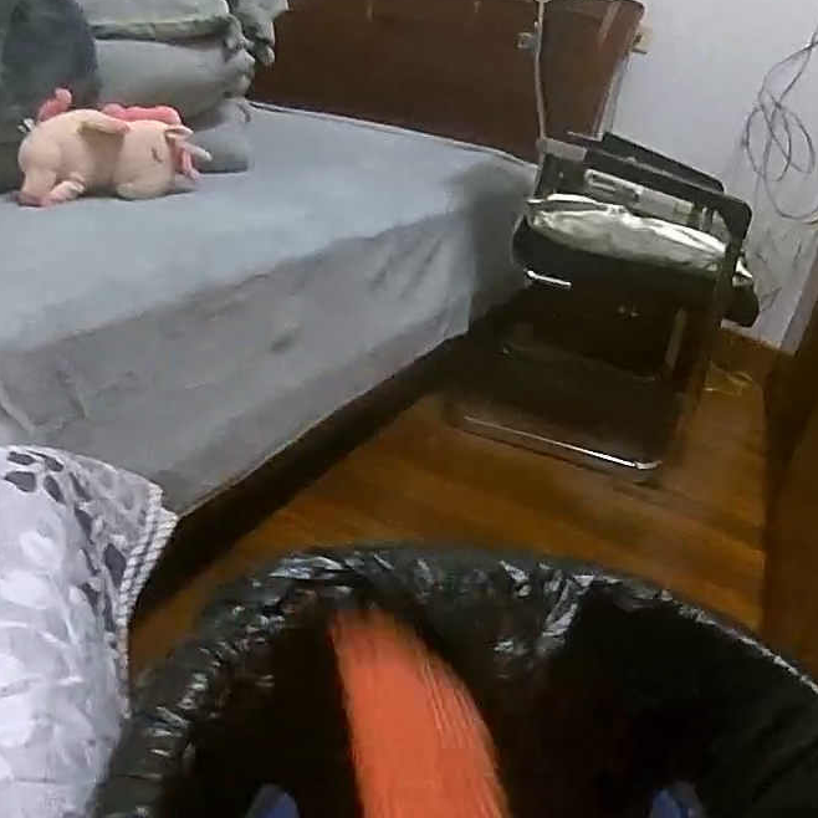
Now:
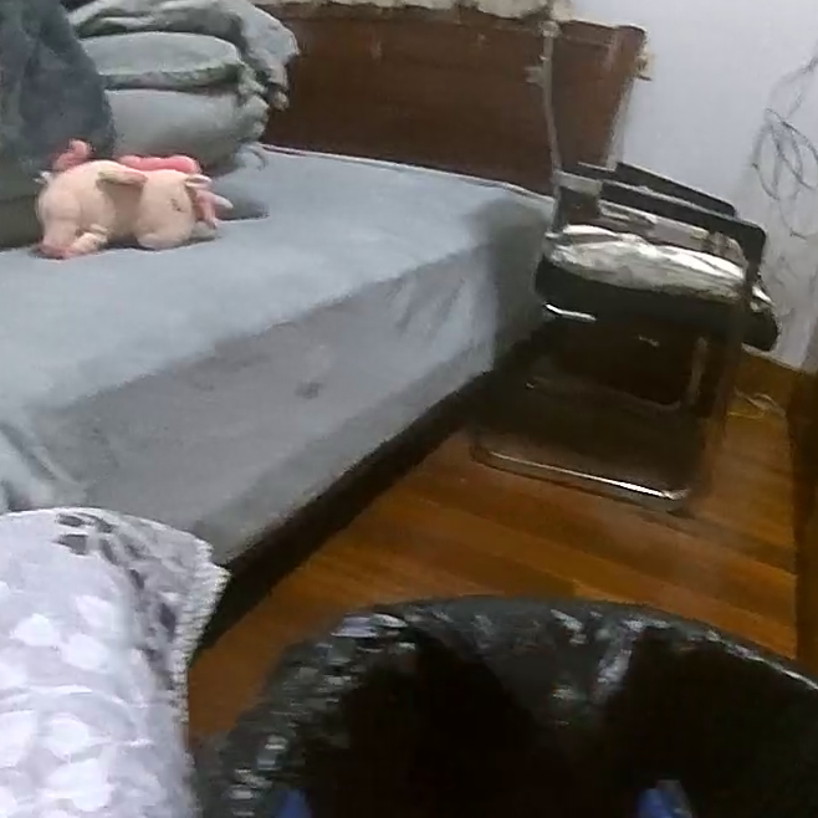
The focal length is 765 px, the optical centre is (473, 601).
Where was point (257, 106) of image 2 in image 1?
[244, 60]
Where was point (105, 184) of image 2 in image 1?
[86, 133]
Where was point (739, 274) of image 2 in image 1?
[721, 248]
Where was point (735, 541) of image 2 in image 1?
[704, 515]
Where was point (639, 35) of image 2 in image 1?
[637, 9]
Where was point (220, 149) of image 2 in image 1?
[204, 101]
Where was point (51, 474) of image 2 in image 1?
[12, 418]
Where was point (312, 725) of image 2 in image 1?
[238, 665]
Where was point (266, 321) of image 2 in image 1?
[238, 272]
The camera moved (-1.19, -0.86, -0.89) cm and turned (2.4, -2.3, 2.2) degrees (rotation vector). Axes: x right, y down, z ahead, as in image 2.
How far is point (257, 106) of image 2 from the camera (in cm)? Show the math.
In image 1: (244, 60)
Lens distortion: too large to triangulate
Depth by eye ≈ 113.3 cm
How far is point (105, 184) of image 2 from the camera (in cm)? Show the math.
In image 1: (86, 133)
Lens distortion: too large to triangulate
Depth by eye ≈ 94.6 cm
